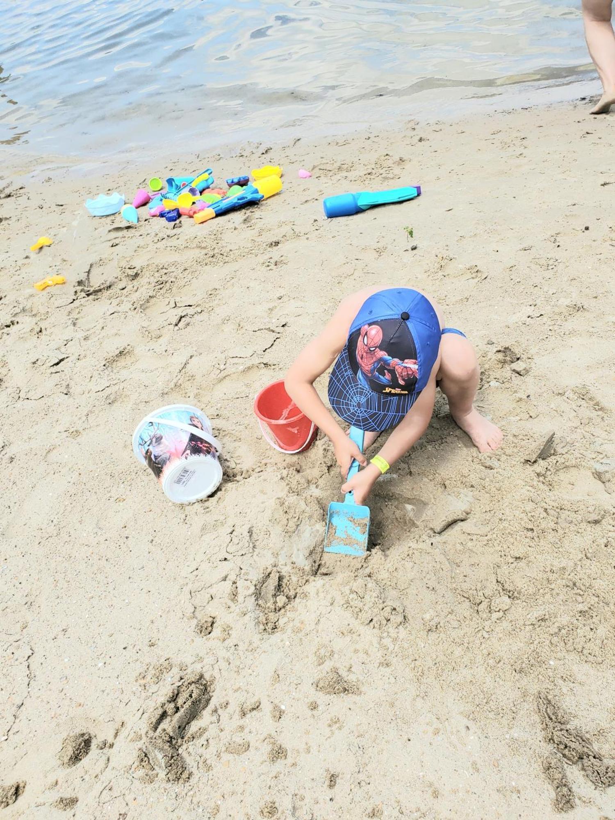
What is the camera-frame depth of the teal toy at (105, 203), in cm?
469.5
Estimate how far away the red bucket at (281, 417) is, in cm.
241.8
